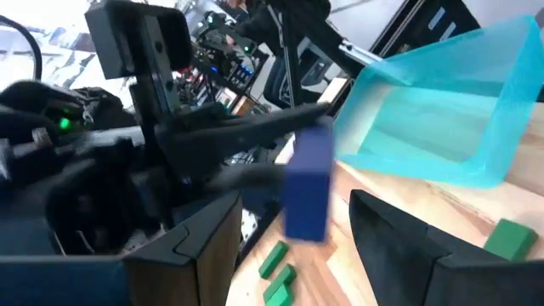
width across the purple-blue block near 308,168: 1.4 centimeters
shallower of the purple-blue block near 308,168 and the green block near 276,255: the purple-blue block
